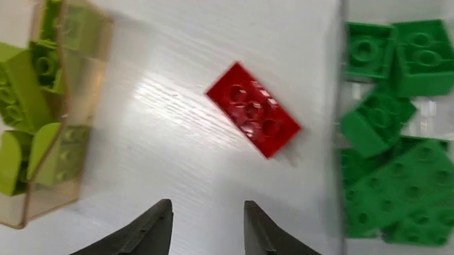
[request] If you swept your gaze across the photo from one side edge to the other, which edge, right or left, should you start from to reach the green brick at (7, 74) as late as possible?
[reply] Right.
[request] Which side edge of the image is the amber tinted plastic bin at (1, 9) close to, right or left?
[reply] Left.
